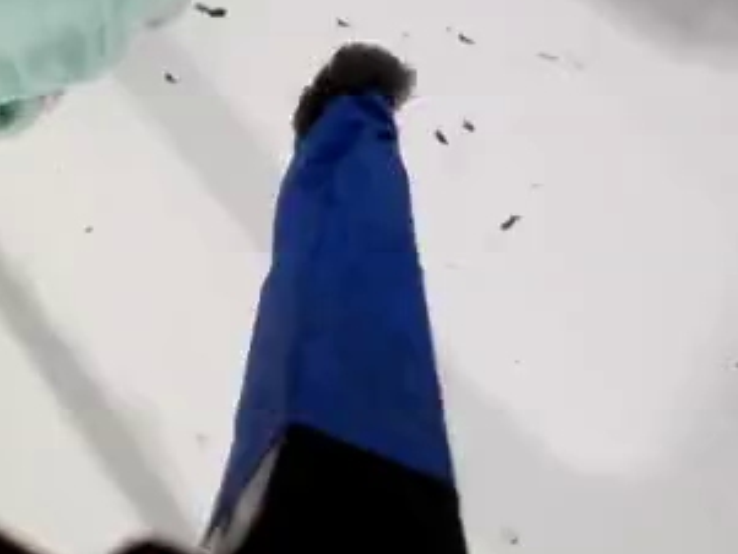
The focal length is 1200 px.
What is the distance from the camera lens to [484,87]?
0.242 metres

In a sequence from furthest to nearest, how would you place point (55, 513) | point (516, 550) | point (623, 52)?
point (55, 513) → point (516, 550) → point (623, 52)

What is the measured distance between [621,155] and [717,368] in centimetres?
4.6

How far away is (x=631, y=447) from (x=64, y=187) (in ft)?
0.608

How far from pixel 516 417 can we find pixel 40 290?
0.184 m

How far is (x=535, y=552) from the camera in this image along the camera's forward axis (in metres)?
0.296

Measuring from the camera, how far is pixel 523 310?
26.3cm

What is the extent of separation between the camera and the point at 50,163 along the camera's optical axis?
0.358m

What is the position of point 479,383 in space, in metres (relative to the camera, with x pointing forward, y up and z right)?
(0.281, -0.024, 0.025)

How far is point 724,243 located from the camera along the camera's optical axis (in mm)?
226

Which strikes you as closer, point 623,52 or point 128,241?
point 623,52

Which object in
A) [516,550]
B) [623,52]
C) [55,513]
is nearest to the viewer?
[623,52]

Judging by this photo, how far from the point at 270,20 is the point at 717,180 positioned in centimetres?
10.6

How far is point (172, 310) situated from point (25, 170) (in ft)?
0.229

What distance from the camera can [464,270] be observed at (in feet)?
0.878

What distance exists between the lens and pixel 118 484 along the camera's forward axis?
0.413 metres

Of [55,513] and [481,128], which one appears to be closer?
[481,128]

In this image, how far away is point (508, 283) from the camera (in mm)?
262

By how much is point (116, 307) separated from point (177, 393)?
0.106 feet

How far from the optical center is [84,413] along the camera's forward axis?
0.407 metres

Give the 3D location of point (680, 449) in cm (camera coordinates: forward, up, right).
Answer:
(25.6, -3.5, 6.4)

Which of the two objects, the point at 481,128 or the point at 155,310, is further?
the point at 155,310

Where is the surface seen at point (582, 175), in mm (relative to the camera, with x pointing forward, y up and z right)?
(237, 20, 42)
